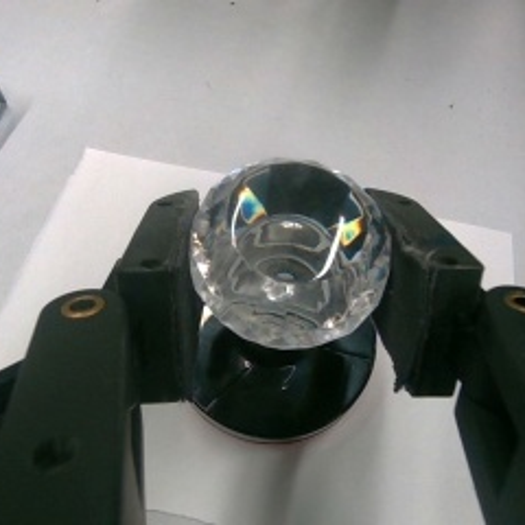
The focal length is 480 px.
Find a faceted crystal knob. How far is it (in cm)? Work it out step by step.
Pixel: (289, 235)
Opposite edges: (191, 255), (388, 255)
Apparent size = 388 - 191 = 197 px
Real size ≈ 3.4 cm
Depth = focal length × real size / apparent size = 480 × 3.4 / 197 = 8.3 cm
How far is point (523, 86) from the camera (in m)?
0.190
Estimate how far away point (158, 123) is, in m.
0.173
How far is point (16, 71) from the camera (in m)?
0.183
